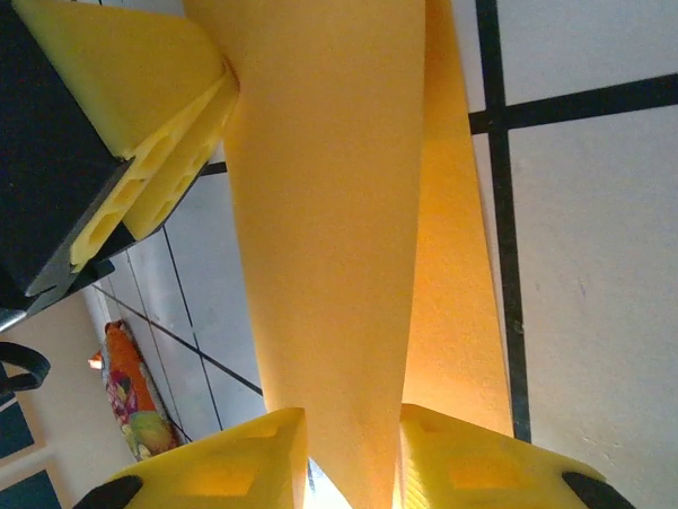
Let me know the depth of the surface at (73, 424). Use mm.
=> 636 mm
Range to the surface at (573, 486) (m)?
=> 0.058 m
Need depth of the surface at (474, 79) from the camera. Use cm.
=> 7.9 cm
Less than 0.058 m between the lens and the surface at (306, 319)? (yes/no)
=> No
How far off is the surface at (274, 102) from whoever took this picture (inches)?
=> 5.0 in
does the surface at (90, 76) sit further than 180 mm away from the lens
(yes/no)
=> No
